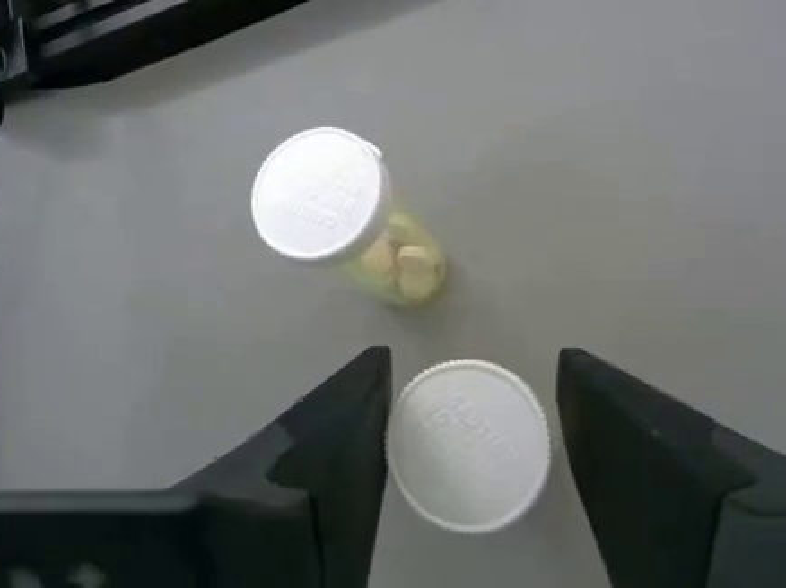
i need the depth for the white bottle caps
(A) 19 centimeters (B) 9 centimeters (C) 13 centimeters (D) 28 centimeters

B

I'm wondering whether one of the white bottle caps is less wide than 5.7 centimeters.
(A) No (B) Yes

B

